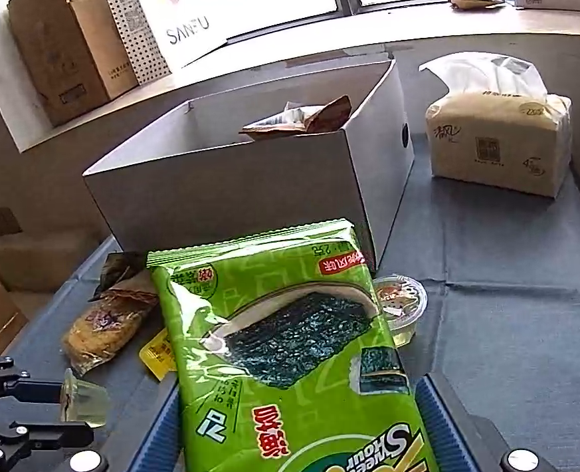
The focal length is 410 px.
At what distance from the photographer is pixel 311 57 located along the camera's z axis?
52.4cm

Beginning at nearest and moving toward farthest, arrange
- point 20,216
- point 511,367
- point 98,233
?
1. point 511,367
2. point 98,233
3. point 20,216

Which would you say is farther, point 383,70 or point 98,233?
point 98,233

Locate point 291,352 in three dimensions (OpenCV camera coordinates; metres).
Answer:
(0.000, 0.033, 0.114)

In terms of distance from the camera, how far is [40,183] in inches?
36.57

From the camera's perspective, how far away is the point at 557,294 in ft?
0.790

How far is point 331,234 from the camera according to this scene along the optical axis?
137 millimetres

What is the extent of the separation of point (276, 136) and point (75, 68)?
83.6cm

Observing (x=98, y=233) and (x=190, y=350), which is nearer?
(x=190, y=350)

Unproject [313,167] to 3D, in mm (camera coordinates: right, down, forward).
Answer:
(16, -47, 280)

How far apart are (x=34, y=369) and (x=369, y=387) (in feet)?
1.252

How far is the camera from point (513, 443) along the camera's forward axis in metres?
0.172

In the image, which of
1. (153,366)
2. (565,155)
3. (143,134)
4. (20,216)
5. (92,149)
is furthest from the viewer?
(20,216)

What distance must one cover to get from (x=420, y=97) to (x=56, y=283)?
100.3 centimetres

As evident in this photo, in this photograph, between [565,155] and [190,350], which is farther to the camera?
[565,155]

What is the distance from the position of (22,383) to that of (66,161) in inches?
28.81

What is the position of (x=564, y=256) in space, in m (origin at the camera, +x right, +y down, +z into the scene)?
(0.212, 0.011, 0.266)

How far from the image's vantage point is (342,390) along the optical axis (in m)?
0.104

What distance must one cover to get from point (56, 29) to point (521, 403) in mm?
1094

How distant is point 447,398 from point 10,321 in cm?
109.6

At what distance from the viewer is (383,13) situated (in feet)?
2.679

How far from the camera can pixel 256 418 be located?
101 mm

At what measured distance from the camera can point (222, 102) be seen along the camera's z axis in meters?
0.512
